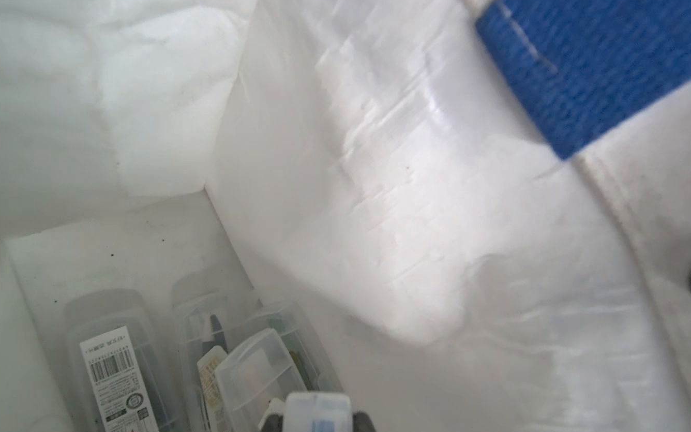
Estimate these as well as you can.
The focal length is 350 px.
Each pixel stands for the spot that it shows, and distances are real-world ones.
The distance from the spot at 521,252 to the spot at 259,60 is 108 mm.
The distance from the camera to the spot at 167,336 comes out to 198 mm.
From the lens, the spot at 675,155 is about 87 mm away.
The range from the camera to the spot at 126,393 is 178 mm.
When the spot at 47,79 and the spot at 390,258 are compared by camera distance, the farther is the spot at 390,258.
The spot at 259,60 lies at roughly 128 mm from the camera.
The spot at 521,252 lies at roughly 115 mm from the camera.
